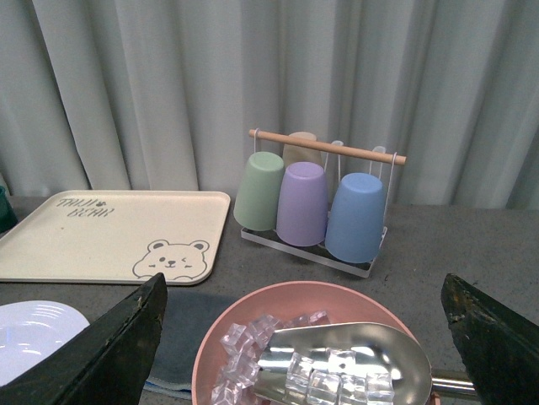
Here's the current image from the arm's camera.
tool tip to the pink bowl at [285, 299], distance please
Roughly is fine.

Looks like 27 cm.

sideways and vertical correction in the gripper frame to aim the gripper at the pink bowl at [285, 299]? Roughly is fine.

Move the gripper 1 cm to the right and 20 cm down.

